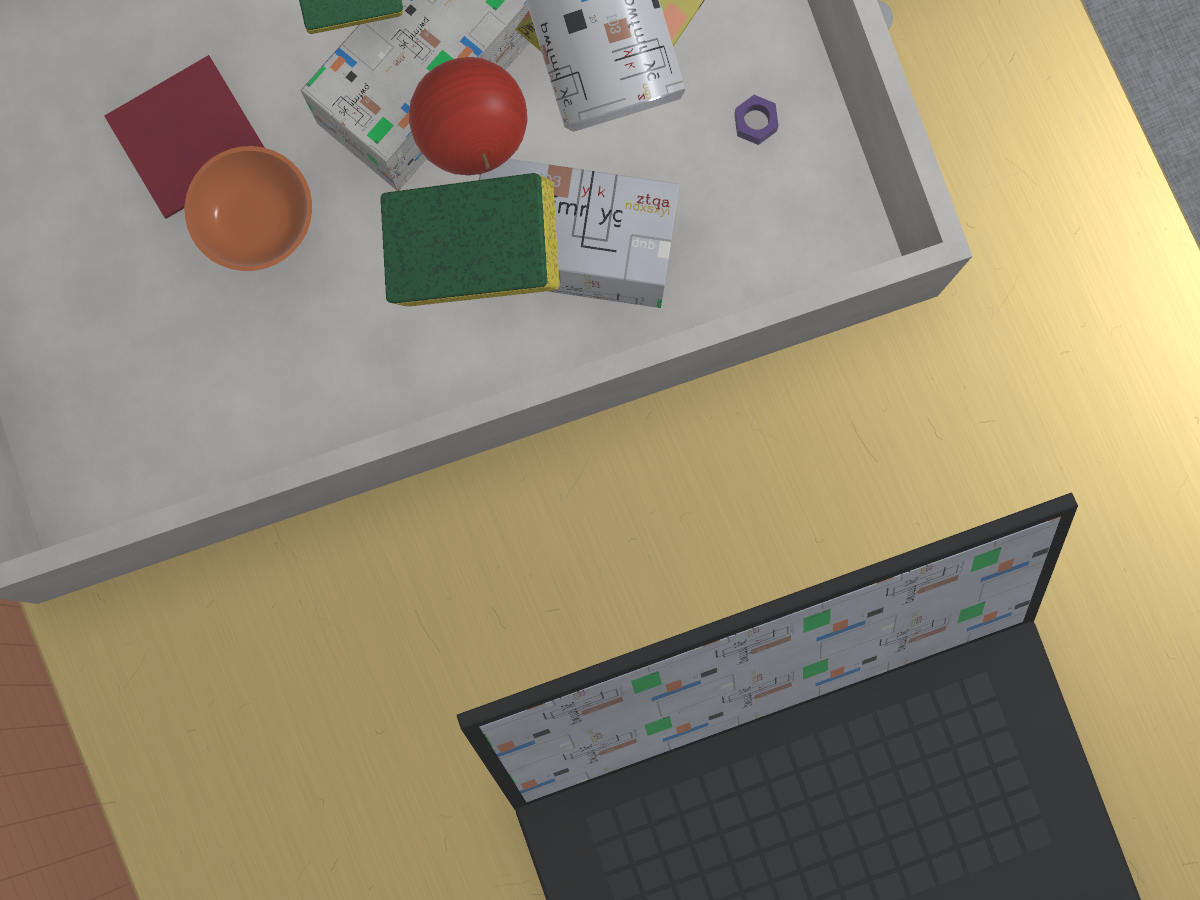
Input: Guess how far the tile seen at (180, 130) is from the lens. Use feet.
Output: 4.2
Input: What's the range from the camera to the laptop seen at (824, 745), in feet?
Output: 4.0
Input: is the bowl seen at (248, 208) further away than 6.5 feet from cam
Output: no
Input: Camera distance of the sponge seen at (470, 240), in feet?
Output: 3.8
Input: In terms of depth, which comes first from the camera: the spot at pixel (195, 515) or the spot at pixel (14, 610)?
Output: spot at pixel (195, 515)
